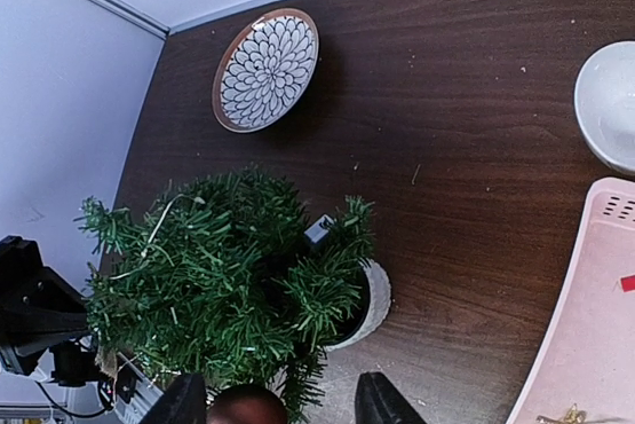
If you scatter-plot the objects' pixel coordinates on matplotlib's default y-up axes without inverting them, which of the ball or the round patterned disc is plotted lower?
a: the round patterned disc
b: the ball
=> a
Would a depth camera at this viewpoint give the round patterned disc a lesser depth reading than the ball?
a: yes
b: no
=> b
